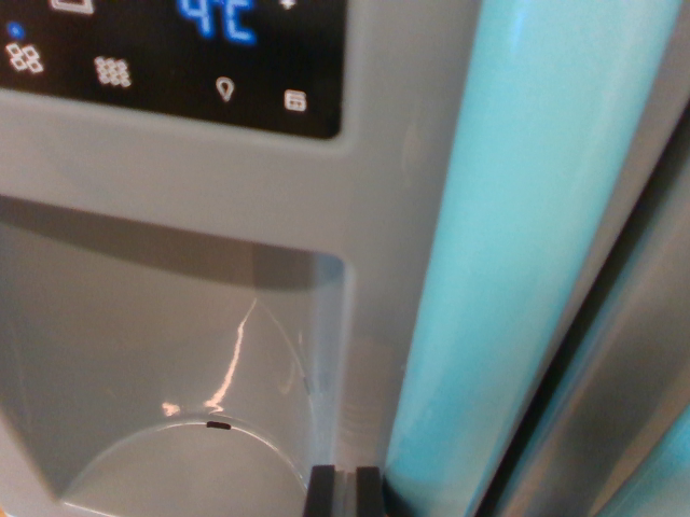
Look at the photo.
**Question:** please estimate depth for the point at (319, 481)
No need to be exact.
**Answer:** 0.14 meters

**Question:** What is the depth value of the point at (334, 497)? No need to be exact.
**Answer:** 0.13 meters

